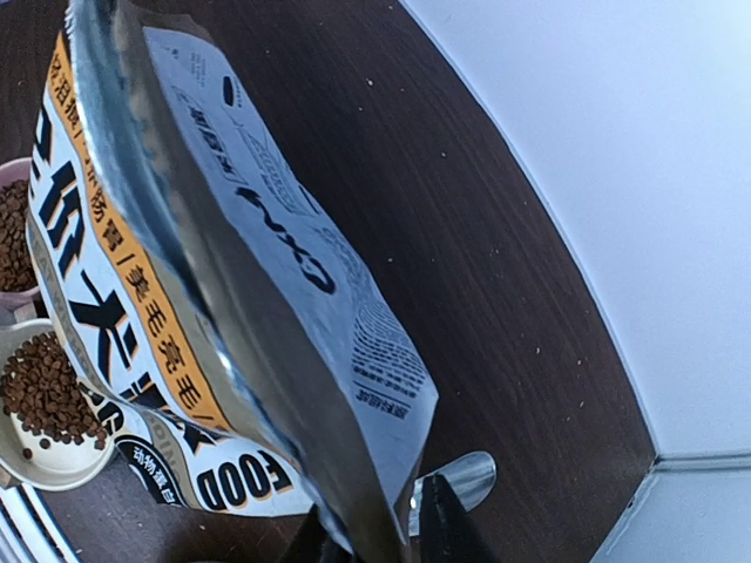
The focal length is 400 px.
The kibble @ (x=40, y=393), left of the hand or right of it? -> left
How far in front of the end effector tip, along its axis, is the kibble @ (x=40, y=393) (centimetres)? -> 9.8
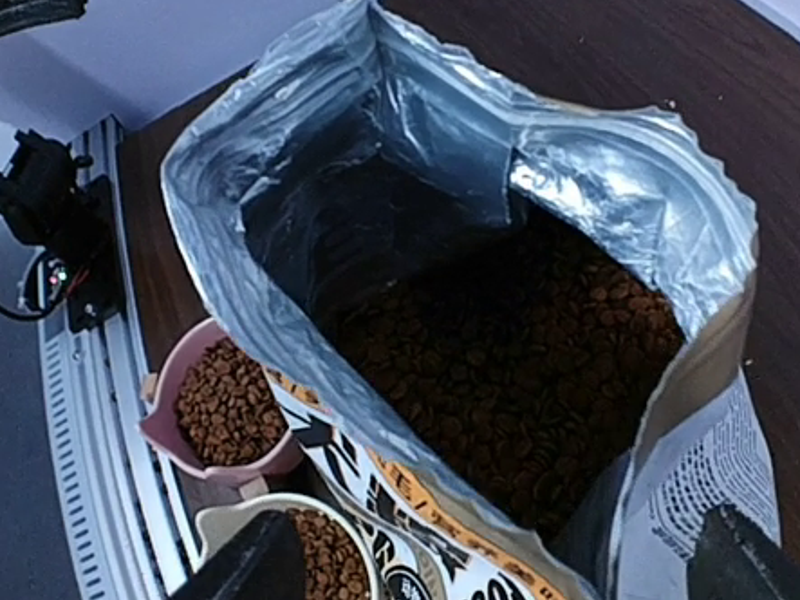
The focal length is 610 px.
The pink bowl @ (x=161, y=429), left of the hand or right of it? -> left
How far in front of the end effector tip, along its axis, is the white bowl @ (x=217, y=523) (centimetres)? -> 16.0
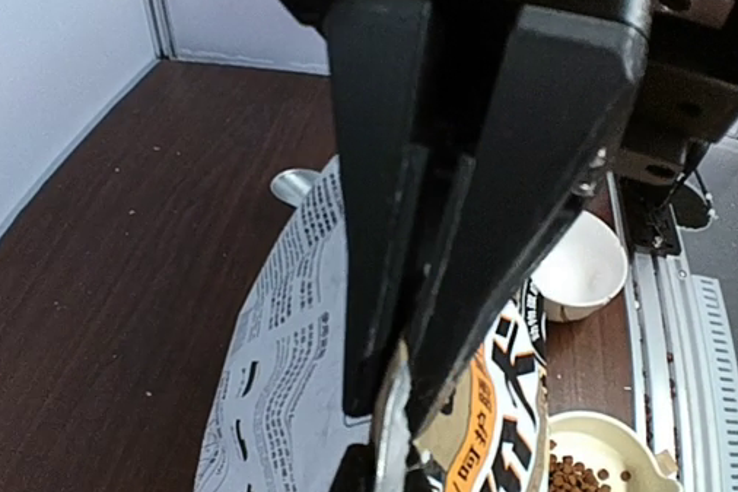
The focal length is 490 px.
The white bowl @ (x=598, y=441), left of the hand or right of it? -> right
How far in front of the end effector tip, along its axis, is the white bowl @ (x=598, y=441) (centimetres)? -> 16.0
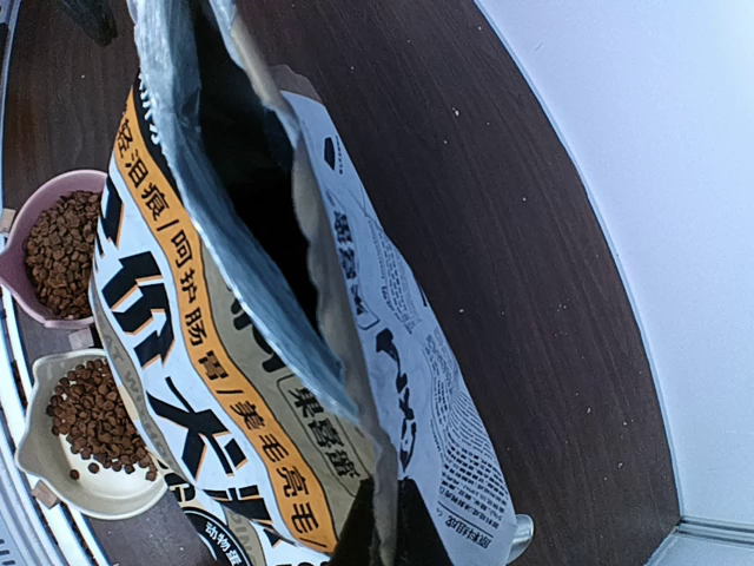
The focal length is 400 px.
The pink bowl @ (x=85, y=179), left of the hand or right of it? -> left
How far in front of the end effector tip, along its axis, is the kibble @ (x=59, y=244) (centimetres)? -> 16.7
